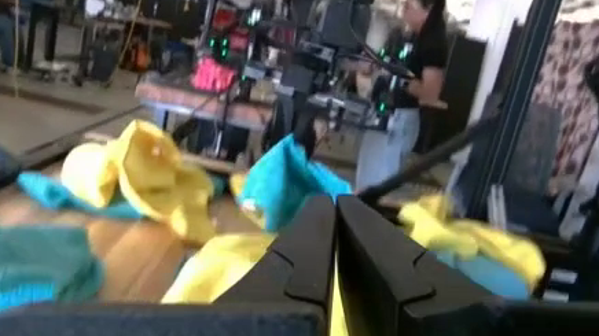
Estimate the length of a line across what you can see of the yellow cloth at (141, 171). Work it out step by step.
Physical size ≈ 20.4 cm
Endpoints: (76, 148), (211, 196)
Apparent size = sqrt((211 - 76)^2 + (196 - 148)^2) = 143 px
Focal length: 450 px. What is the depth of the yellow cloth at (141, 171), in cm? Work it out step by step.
Distance = focal length * physical size / apparent size = 450 * 20.4 / 143 = 64.2 cm
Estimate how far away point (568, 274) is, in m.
0.795
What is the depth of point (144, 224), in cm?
58.3
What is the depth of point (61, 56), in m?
4.908
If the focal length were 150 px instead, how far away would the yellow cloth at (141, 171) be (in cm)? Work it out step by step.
Distance = focal length * physical size / apparent size = 150 * 20.4 / 143 = 21.4 cm
